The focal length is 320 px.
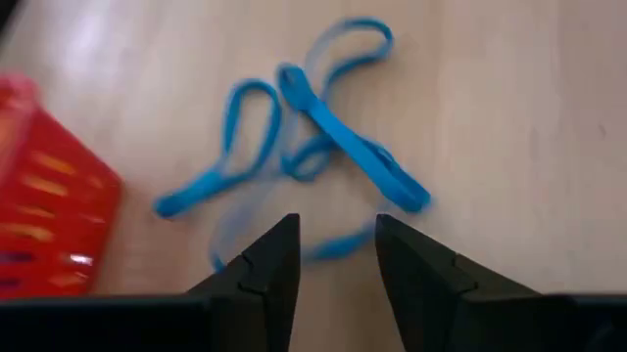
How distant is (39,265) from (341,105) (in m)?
0.116

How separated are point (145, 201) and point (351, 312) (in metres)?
0.090

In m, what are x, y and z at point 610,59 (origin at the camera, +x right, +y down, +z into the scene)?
(0.117, -0.045, 0.124)

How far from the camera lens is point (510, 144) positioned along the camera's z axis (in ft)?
0.386

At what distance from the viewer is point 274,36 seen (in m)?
0.146

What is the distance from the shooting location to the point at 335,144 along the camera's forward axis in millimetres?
123

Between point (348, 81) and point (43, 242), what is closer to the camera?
point (43, 242)

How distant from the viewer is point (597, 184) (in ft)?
0.360

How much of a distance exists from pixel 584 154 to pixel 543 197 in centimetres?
2.3

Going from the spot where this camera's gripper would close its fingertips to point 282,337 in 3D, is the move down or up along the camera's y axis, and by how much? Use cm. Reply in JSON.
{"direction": "down", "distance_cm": 2.0}

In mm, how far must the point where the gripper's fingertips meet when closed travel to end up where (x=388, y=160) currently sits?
31

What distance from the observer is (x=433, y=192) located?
11.6 cm

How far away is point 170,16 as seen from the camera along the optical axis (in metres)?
0.159

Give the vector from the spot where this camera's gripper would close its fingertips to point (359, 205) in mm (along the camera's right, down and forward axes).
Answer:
(7, -7, 8)

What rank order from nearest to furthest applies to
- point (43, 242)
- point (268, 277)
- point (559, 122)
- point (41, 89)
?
1. point (268, 277)
2. point (43, 242)
3. point (559, 122)
4. point (41, 89)

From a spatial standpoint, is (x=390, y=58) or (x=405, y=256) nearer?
(x=405, y=256)

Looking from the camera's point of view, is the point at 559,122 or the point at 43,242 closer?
the point at 43,242

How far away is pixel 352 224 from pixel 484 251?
0.045m

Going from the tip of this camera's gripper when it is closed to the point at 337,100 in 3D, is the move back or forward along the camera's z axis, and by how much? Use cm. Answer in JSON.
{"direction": "forward", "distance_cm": 2.3}

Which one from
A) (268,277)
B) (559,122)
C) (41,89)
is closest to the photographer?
(268,277)

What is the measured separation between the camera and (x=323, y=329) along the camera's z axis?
105 millimetres

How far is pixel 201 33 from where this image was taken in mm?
152

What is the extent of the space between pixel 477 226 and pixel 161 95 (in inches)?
5.56

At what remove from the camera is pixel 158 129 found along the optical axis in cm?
13.8

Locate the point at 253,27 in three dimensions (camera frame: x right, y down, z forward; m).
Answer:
(-0.028, -0.069, 0.149)

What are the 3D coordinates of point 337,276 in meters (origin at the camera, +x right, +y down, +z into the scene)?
(0.009, 0.035, 0.110)
